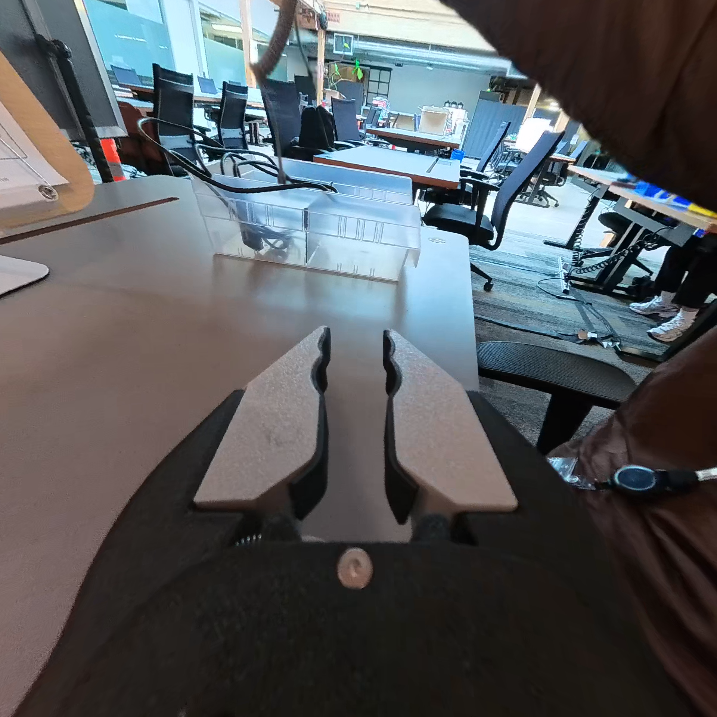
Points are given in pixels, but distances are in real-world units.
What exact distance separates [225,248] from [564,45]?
400 mm

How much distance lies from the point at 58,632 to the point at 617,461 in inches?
15.18

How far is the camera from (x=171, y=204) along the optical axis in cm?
57.3

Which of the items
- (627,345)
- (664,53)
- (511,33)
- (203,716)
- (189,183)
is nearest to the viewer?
(203,716)

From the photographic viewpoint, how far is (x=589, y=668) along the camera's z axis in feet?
0.132

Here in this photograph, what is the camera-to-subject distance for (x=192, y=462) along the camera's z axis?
0.236ft

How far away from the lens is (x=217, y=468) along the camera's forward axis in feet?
0.231

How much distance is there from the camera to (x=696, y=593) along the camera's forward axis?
0.598 ft

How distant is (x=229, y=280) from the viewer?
37.0cm

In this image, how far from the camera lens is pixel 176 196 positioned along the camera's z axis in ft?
2.023

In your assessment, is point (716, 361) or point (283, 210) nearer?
point (716, 361)

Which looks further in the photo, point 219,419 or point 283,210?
point 283,210

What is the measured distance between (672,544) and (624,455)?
0.274 feet

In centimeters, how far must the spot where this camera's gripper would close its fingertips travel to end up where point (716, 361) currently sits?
29.1

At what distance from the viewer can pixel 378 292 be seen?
1.301 ft

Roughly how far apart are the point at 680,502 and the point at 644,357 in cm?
214.0

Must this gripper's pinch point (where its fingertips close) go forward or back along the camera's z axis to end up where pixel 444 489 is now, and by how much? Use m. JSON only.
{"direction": "back", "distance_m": 0.086}

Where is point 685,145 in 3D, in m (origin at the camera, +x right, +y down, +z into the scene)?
(0.253, -0.165, 0.233)

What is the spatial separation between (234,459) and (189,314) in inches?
11.12

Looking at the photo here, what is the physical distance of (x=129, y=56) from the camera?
16.065 feet

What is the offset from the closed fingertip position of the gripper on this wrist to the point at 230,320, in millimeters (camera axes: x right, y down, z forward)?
(-130, -23, 155)

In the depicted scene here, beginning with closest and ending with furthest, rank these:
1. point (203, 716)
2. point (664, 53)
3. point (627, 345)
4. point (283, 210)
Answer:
point (203, 716)
point (664, 53)
point (283, 210)
point (627, 345)

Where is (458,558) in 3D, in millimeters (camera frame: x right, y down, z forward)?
(17, 34, 51)

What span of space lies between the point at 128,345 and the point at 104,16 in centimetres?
768.7

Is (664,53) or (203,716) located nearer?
(203,716)

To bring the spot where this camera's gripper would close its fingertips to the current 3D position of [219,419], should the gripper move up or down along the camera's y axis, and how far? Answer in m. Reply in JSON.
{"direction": "down", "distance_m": 0.032}

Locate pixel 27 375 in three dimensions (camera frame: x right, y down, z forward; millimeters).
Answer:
(-244, 13, 222)
